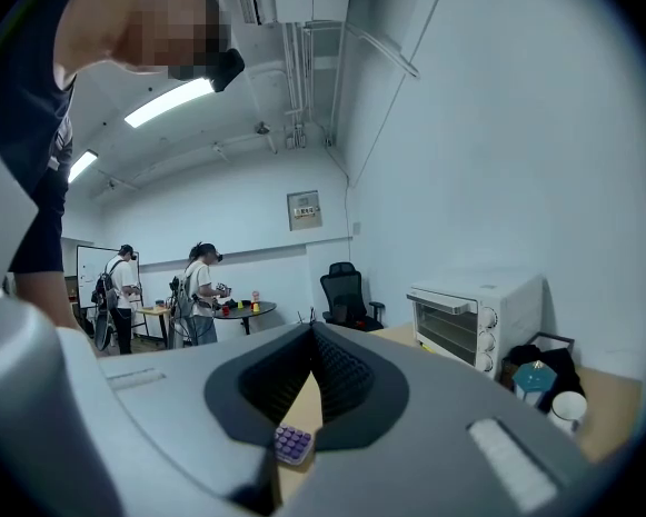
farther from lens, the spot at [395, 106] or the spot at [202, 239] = spot at [202, 239]
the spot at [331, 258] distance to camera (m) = 2.37
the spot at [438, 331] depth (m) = 0.53
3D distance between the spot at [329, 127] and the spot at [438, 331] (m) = 2.62
